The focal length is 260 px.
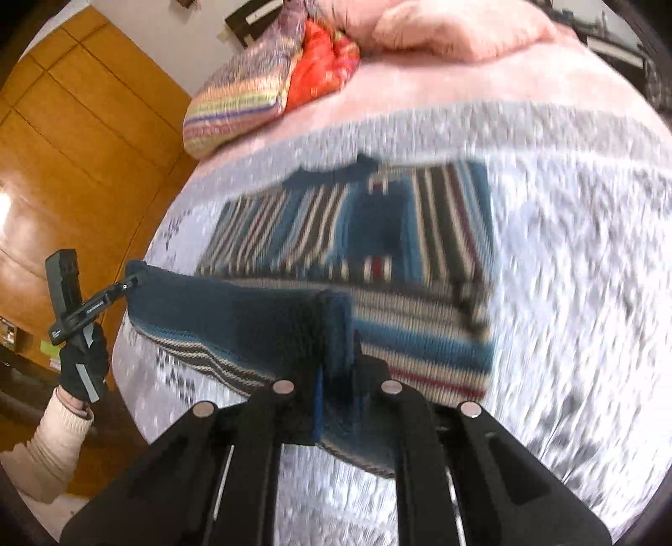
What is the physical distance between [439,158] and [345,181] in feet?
0.500

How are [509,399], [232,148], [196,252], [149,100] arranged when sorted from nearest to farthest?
1. [509,399]
2. [196,252]
3. [232,148]
4. [149,100]

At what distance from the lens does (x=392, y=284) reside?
0.269 m

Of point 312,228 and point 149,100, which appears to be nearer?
point 312,228

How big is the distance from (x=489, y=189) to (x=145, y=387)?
810 mm

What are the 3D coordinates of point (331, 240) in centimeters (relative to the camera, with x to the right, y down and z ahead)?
(-0.5, -5.0, 32.9)

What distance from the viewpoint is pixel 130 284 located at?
26.8cm

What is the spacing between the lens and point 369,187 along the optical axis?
34.1 cm

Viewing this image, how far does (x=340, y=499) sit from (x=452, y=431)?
0.245 m

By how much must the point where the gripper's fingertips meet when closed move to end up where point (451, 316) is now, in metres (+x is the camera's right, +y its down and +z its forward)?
(0.109, -0.002, 0.095)

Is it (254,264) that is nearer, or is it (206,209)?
(254,264)

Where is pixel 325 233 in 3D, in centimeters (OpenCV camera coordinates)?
(-1.4, -6.1, 34.0)

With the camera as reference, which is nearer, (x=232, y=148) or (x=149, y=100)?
(x=232, y=148)

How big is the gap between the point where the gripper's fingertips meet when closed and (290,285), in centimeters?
21.9

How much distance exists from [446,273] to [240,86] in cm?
71.8

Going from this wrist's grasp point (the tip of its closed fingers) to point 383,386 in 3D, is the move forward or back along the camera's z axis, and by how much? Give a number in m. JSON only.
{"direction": "back", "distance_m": 0.047}

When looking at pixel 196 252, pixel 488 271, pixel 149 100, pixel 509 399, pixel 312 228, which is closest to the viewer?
pixel 509 399

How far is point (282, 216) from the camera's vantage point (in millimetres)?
403

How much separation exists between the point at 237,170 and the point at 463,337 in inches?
26.93

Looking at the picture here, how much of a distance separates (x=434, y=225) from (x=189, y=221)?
0.686m

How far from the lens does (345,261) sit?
304 mm

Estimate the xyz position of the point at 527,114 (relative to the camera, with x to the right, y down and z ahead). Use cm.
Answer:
(33.1, -28.3, 27.9)

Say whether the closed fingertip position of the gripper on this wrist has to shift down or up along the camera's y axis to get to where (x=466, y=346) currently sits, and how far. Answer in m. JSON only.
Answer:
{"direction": "down", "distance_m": 0.024}

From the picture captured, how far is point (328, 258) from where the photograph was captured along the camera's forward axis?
1.046 ft

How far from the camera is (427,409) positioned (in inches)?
2.75

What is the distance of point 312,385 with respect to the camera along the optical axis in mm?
85

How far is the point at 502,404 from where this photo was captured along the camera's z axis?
0.182 metres
